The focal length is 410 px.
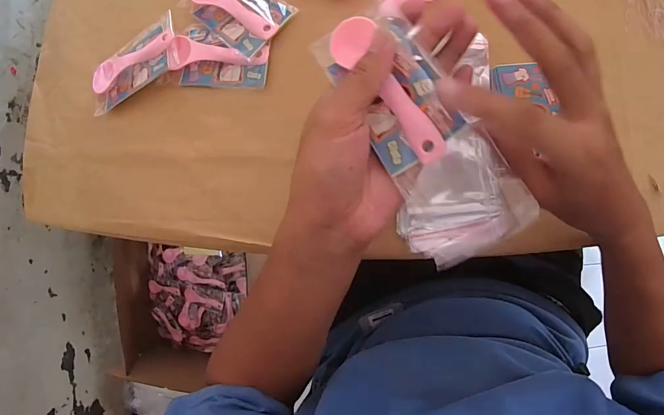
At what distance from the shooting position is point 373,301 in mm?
489

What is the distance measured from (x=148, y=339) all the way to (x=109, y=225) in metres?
0.851

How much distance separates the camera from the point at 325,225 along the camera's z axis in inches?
9.98

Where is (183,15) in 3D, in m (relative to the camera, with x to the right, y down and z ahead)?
(-0.157, -0.191, 0.362)

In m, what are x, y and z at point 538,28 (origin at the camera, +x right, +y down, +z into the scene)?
(0.111, -0.093, 0.180)

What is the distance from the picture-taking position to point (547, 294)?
47.3 centimetres

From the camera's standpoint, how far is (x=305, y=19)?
355 millimetres

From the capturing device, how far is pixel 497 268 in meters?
0.469

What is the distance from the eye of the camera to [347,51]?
10.16 inches

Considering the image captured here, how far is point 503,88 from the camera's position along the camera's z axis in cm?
32.4

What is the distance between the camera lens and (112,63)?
1.216ft

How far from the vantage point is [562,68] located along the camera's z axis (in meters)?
0.186

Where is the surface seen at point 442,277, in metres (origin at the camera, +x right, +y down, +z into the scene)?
(0.134, 0.089, 0.482)
